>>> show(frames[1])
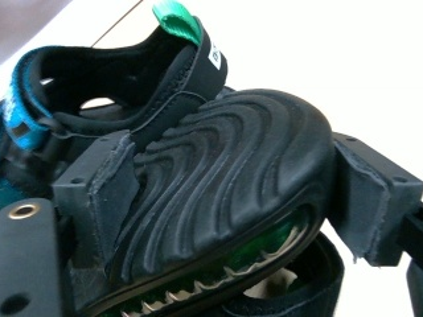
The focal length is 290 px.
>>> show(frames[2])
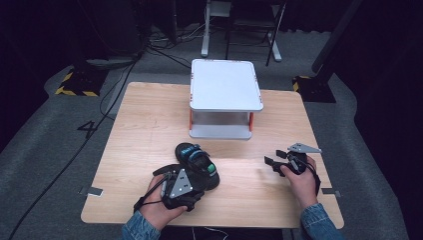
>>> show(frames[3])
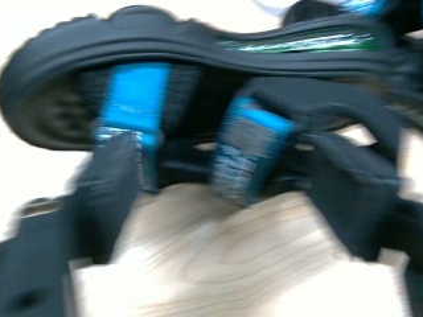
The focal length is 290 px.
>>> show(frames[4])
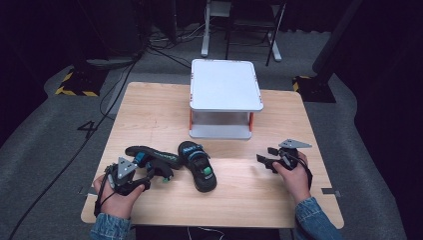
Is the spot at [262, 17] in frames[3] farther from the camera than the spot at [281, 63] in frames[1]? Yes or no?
yes
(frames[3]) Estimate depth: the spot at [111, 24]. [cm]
about 9.7 centimeters
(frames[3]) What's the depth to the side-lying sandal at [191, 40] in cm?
about 8.8 centimeters
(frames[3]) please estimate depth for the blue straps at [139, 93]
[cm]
about 9.0 centimeters
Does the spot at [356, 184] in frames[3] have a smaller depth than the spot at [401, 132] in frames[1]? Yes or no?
yes
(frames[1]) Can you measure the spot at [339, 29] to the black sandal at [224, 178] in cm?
about 21.6 centimeters
